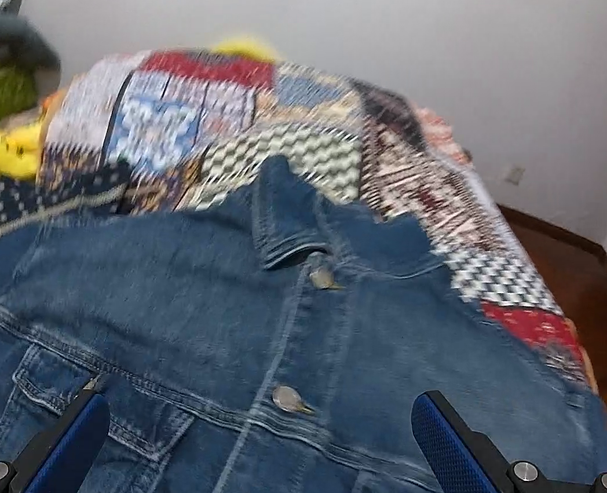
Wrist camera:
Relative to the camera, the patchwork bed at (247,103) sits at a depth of 0.544 metres.
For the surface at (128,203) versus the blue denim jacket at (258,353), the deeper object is the surface at (128,203).
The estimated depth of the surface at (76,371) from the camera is 0.179 metres.
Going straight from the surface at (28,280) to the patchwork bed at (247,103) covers 0.431 metres.
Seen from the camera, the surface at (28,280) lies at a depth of 0.221 metres.
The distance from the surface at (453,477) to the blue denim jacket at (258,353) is 0.158 metres.
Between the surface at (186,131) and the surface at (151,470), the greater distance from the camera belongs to the surface at (186,131).
